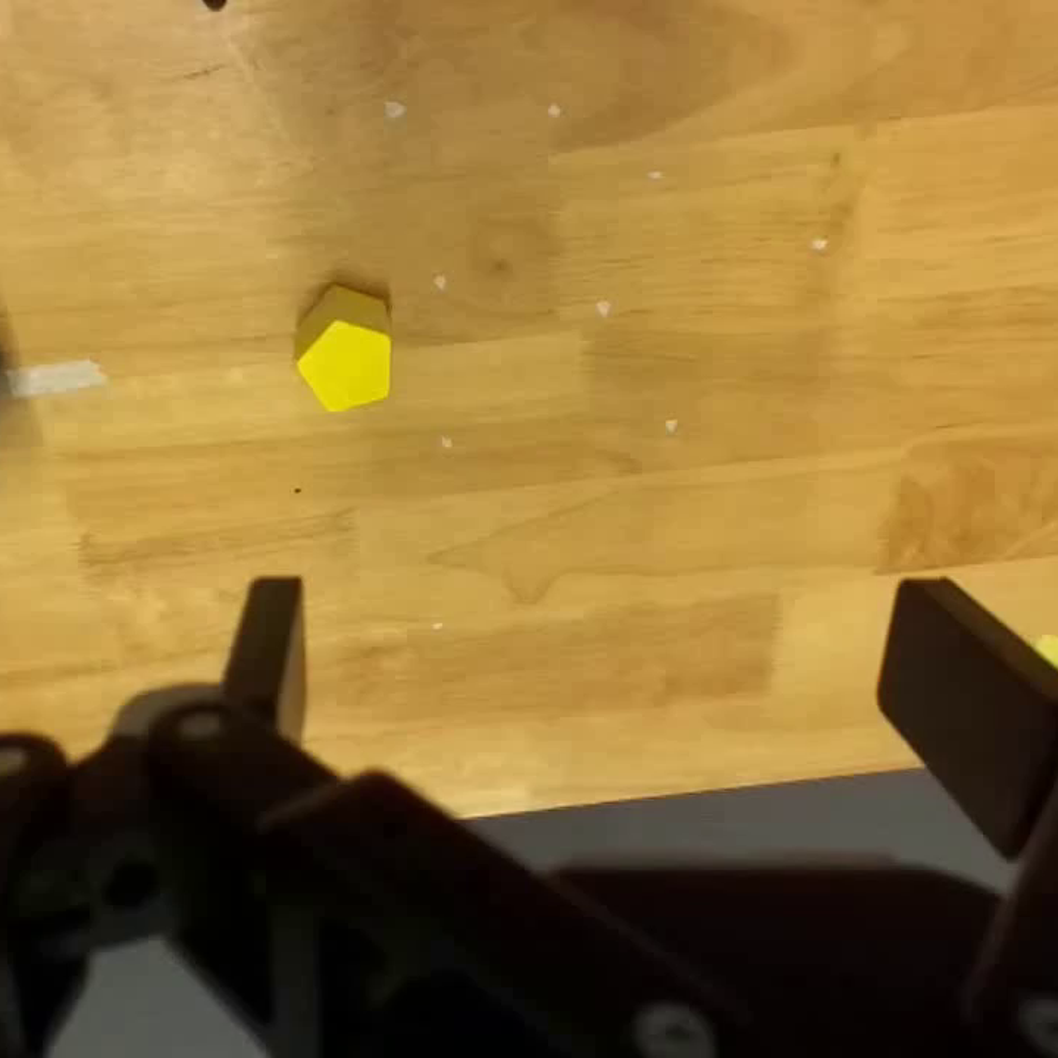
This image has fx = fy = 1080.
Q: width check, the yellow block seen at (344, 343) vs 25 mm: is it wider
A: yes
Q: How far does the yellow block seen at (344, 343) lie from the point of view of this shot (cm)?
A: 42.4
